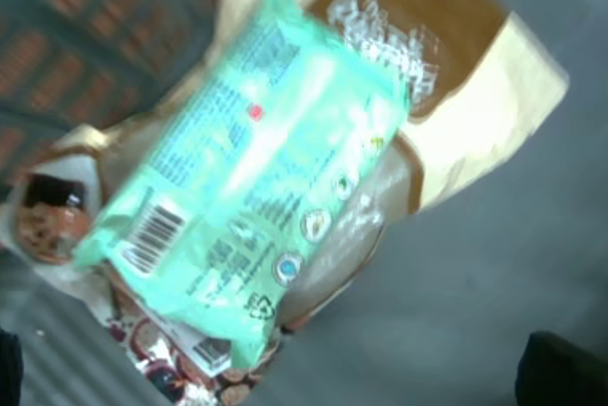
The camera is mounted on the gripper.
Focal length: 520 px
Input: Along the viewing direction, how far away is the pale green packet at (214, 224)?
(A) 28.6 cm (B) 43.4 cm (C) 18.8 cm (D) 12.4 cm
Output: (C) 18.8 cm
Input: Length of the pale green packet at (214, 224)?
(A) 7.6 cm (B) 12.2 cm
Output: (B) 12.2 cm
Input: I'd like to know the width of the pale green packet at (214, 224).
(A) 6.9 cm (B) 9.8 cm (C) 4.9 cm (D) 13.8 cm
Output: (A) 6.9 cm
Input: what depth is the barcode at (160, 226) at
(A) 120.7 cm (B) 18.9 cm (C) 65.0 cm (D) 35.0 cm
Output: (B) 18.9 cm
